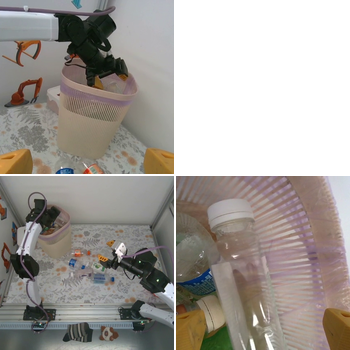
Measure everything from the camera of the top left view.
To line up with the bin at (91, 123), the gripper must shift right.
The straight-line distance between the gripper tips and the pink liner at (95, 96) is 36.4 cm.
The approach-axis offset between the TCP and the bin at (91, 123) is 35.8 cm.
